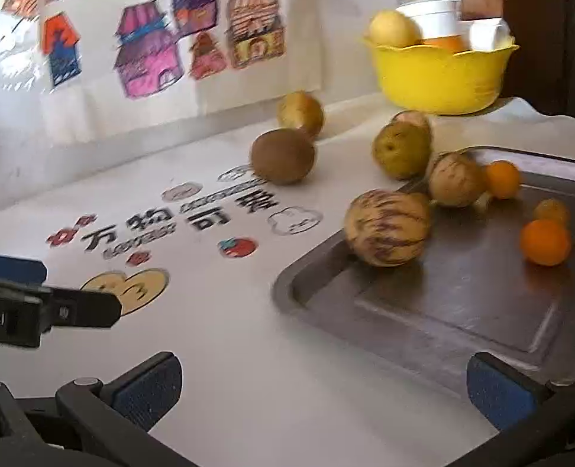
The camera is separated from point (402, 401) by 7.6 inches.
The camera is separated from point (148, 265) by 12.5 inches.
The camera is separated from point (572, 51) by 25.0 inches.
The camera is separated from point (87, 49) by 16.8 inches.
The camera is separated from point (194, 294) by 11.2 inches.
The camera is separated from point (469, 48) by 20.1 inches.
